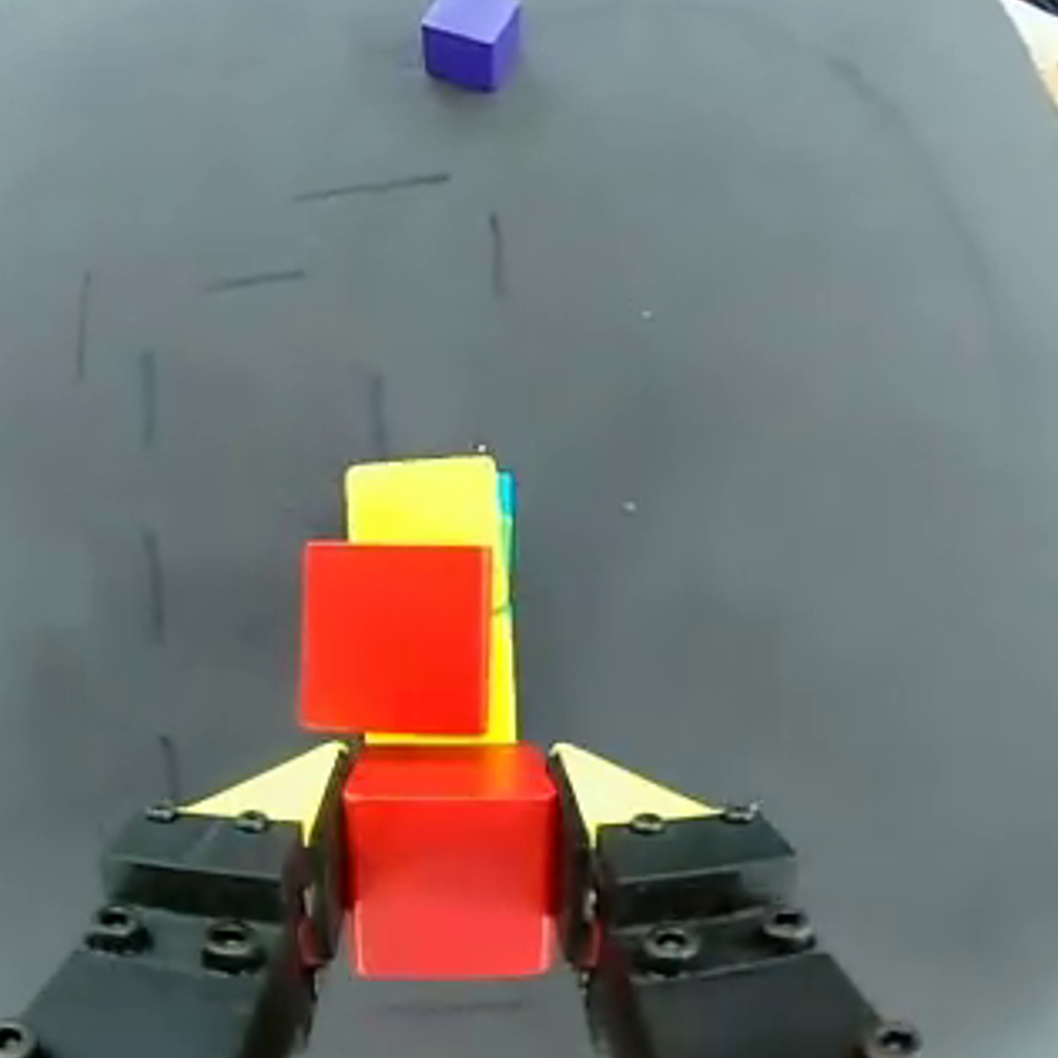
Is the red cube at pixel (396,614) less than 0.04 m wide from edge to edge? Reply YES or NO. YES
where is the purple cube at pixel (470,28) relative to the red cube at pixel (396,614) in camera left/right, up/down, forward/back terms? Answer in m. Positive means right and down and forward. 0.017, -0.191, 0.115
